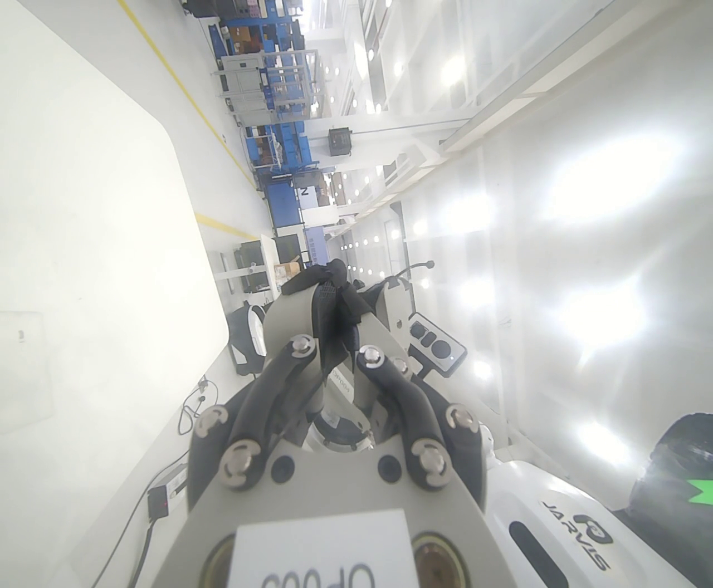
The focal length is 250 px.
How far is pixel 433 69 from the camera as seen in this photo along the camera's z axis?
4.582 metres

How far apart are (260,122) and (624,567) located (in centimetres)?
606.6

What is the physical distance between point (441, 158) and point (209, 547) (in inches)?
244.44

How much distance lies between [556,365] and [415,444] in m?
4.781

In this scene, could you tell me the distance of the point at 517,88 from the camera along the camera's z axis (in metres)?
3.241

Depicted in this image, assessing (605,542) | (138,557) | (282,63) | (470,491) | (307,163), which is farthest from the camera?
(307,163)

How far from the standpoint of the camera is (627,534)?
0.305 metres

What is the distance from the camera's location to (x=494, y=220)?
4228 millimetres

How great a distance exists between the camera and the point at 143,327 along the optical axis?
411 mm

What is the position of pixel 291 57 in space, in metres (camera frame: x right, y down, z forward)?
(-0.909, -4.116, 4.349)

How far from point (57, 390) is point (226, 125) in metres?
5.287

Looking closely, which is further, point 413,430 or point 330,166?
point 330,166

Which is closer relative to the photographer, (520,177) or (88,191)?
(88,191)

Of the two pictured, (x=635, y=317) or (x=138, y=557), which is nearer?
(x=138, y=557)

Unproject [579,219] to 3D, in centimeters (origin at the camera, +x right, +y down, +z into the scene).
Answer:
(295.7, -91.2, 310.3)

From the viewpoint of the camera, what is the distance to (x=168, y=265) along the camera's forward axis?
522 millimetres

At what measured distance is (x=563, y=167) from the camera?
319.5 centimetres

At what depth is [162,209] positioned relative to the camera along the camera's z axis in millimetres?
550

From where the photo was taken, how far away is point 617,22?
2.337 meters

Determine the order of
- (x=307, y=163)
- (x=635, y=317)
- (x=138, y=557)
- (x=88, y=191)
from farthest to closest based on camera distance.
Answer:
(x=307, y=163), (x=635, y=317), (x=138, y=557), (x=88, y=191)

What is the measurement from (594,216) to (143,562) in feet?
15.592

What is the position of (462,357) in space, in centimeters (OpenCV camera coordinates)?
(11.4, 6.3, 23.7)

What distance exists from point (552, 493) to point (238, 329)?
2.425 m
